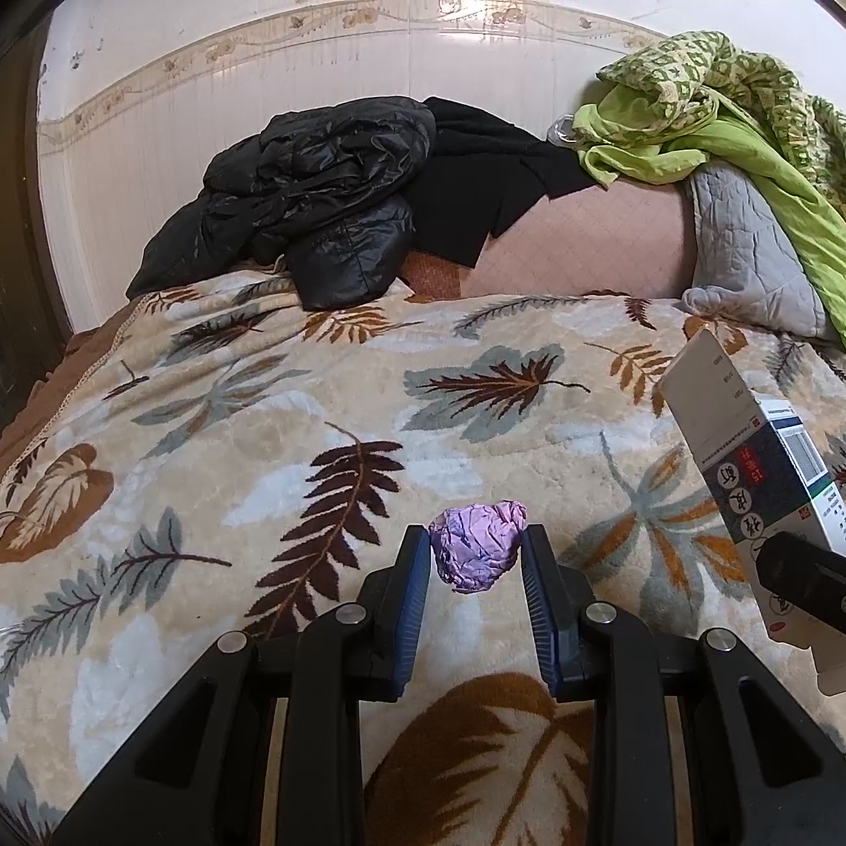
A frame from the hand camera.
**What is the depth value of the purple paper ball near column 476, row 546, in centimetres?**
The purple paper ball near column 476, row 546 sits about 11.1 cm away.

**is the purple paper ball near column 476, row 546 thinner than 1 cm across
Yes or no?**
No

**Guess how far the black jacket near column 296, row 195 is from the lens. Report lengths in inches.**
16.1 in, roughly.

